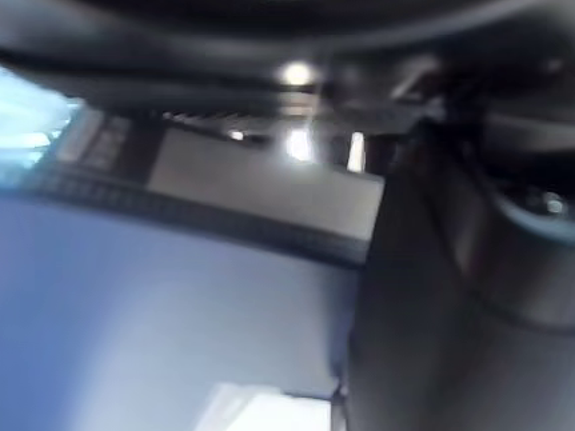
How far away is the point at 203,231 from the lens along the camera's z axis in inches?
3.06

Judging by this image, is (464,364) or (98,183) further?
(98,183)

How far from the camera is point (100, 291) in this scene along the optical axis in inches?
3.34

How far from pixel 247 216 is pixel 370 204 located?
0.03 m

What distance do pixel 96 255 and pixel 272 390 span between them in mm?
55

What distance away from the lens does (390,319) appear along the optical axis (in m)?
0.07

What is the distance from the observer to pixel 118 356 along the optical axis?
0.10m

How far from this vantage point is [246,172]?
0.09 metres

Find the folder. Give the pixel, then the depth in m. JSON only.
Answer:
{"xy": [64, 306], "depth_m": 0.087}

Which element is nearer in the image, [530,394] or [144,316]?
[530,394]

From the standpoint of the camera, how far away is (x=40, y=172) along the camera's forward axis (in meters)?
0.08

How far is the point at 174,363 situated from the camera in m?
0.10

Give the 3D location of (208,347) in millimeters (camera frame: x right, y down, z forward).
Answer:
(-18, 31, 94)

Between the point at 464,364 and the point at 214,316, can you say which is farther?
the point at 214,316

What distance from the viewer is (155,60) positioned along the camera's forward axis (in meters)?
0.06

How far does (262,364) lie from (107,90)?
0.07 m

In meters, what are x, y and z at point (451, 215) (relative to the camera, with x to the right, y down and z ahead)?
(0.022, 0.000, 0.051)

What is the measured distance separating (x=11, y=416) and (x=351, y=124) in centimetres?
11.5
